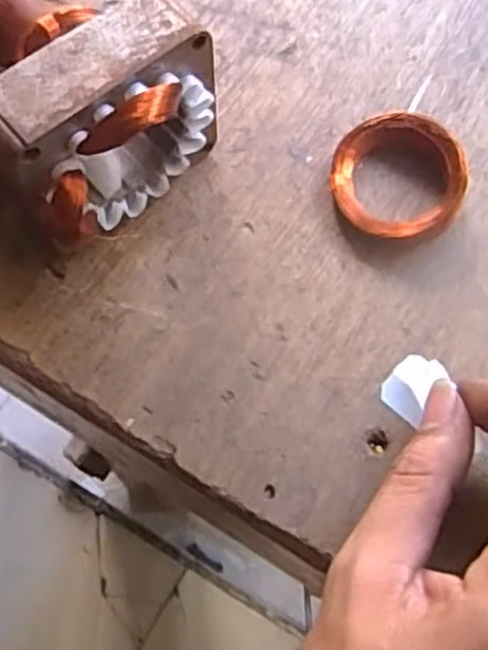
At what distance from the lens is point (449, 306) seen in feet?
0.903

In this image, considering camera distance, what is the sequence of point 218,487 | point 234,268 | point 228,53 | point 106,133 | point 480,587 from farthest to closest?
point 228,53, point 234,268, point 218,487, point 106,133, point 480,587

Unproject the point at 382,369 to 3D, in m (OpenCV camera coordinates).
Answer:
(0.049, 0.015, 0.267)

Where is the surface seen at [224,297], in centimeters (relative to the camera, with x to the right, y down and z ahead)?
(-0.7, -1.0, 27.8)

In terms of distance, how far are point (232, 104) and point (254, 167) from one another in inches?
1.26

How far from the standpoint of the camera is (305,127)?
30.2cm

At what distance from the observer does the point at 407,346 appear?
0.886 feet

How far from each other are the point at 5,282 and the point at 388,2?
20.3cm

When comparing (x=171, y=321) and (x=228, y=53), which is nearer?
(x=171, y=321)

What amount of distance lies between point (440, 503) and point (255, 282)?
0.334 feet

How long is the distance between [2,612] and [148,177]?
54.7 centimetres

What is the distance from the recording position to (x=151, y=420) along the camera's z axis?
263 mm

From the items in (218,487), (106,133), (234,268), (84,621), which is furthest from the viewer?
(84,621)

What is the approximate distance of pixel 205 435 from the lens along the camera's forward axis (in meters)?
0.261

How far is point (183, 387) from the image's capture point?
0.872 ft

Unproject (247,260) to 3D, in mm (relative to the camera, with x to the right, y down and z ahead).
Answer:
(2, -24, 282)

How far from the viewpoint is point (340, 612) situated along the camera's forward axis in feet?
0.702

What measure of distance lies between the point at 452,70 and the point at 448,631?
0.222 metres

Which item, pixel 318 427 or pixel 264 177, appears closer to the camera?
pixel 318 427

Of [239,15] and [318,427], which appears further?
[239,15]

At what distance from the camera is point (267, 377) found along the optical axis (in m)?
0.267

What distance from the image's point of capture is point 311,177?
0.294 meters

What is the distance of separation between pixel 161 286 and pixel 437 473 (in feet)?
0.384
